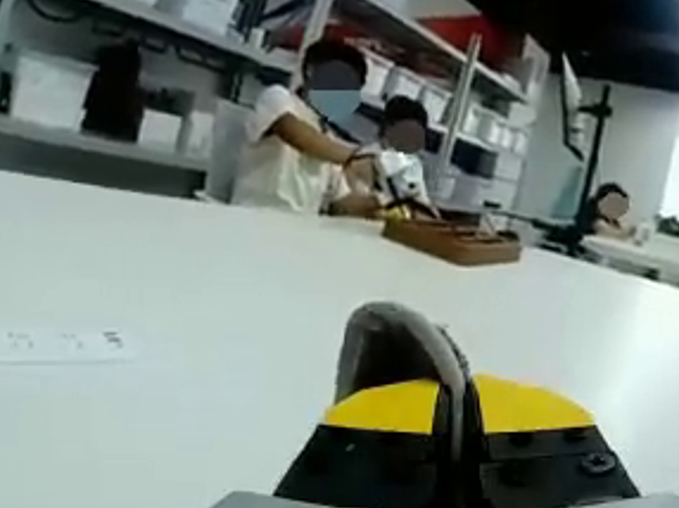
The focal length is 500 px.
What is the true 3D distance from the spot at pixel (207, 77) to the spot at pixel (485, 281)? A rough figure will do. about 216 centimeters
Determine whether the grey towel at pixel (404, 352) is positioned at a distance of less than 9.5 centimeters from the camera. nope
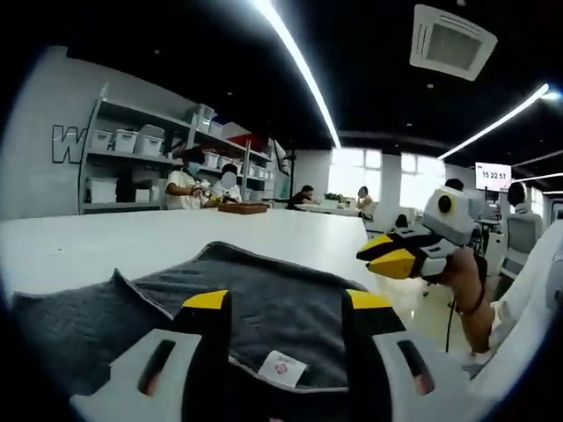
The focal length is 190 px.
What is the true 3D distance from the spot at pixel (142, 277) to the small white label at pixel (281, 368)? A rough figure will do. about 25 centimeters
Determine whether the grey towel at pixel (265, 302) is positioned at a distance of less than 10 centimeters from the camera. nope
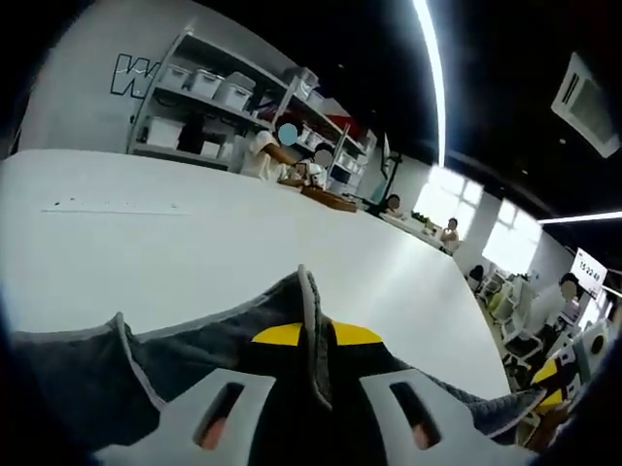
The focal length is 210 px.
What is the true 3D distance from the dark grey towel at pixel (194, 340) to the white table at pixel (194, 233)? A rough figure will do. about 18 centimeters
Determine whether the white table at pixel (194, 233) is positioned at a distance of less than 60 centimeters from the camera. yep
